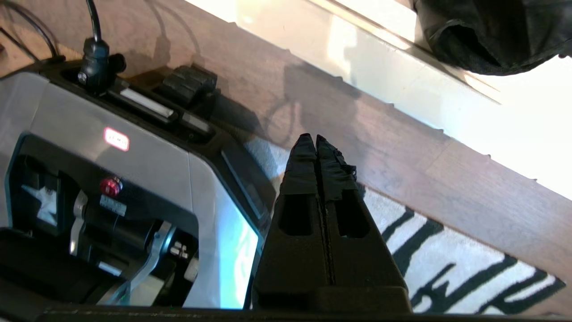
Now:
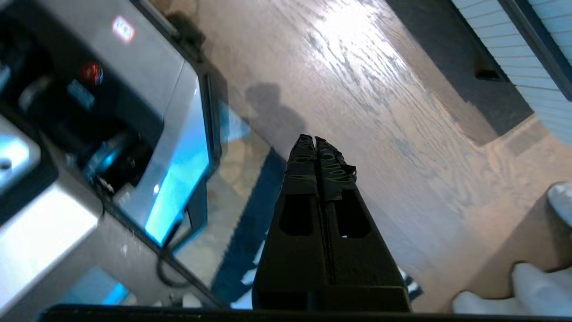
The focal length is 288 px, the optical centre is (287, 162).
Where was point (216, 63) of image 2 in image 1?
[237, 99]
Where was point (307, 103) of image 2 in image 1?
[353, 110]
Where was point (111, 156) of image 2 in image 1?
[168, 239]
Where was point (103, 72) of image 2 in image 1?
[122, 182]
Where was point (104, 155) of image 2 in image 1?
[161, 241]
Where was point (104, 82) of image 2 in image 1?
[127, 190]
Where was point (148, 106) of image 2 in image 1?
[174, 203]
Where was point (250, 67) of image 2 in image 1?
[274, 92]
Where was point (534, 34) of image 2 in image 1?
out of view
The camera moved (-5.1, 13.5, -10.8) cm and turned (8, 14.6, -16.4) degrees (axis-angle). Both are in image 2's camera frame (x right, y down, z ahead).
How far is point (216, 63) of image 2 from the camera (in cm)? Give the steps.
Match in image 1: (237, 99)
Lens distortion: small
With the camera's turn undone = (237, 99) rotated by (-8, -14.6, 16.4) degrees = (175, 114)
Disparity in y = 114 - 63 = 51 px
Pixels from centre = 114 - 162 = -48 px
Depth = (focal length * move down - pixels from centre * move ahead) / disparity = (288 * 13.5 - (-48) * (-10.8)) / 51 = (3888 - 518.4) / 51 = 3369.6 / 51 = 66.1 cm
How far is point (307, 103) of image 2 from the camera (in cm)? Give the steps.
Match in image 1: (353, 110)
Lens distortion: small
With the camera's turn undone = (353, 110) rotated by (-8, -14.6, 16.4) degrees = (285, 161)
Disparity in y = 161 - 103 = 58 px
Pixels from centre = 161 - 162 = -1 px
Depth = (focal length * move down - pixels from centre * move ahead) / disparity = (288 * 13.5 - (-1) * (-10.8)) / 58 = (3888 - 10.8) / 58 = 3877.2 / 58 = 66.8 cm
